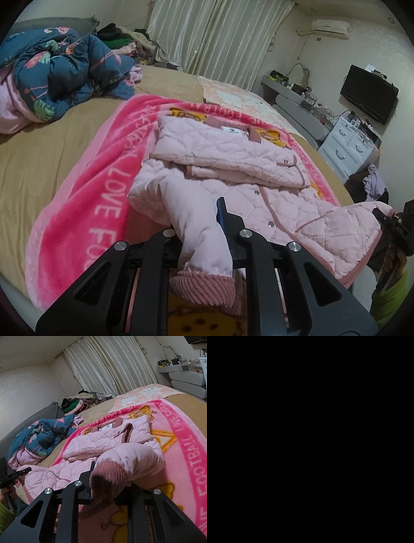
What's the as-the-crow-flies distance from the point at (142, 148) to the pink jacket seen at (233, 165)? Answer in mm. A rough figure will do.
~249 millimeters
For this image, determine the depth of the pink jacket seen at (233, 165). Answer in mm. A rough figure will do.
~362 millimeters
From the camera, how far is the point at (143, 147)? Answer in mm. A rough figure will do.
~424 millimeters
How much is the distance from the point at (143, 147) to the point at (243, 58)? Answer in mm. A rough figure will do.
~2777 millimeters
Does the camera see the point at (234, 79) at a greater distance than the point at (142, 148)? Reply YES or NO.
YES
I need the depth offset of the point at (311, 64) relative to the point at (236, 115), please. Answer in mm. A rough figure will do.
~1104 millimeters
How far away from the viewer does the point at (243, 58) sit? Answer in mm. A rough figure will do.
~2328 millimeters
